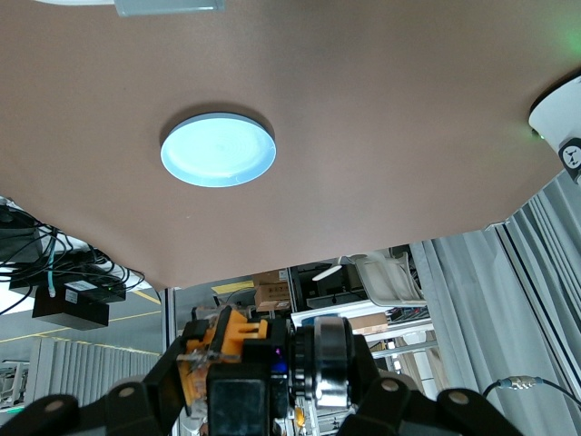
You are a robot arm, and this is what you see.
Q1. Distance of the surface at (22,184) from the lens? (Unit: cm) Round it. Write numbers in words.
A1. Fifty-seven centimetres.

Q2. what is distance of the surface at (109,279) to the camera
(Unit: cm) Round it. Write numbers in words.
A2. Ninety-six centimetres.

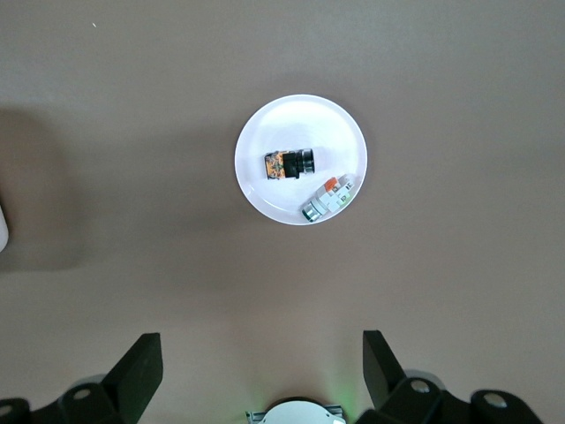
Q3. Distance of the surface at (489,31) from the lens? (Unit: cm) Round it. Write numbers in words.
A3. Forty-three centimetres.

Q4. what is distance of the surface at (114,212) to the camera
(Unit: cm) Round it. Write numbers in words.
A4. Fifty-two centimetres.

